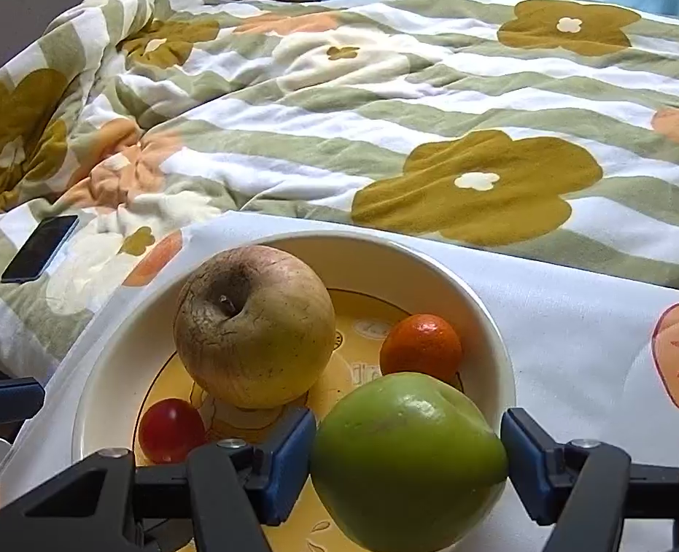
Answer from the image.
What's the distance to the green apple at (408, 472) from the camera position, in inches? Reply in plain English. The green apple at (408, 472) is at a depth of 4.4 in.
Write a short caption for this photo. A gripper grasps a piece of fruit above a shallow dish beside floral bedding.
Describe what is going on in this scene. A gripper holds a shiny green fruit between its two jaws over a shallow dish. The dish also contains a dull, yellowish-brown apple, a small orange fruit and a small round red one. Behind it is striped bedding with large flowers, and a phone lies off to the left.
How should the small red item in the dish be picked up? Close the jaws slowly around its sides with a light grip, since it is small and round and could roll or get squashed.
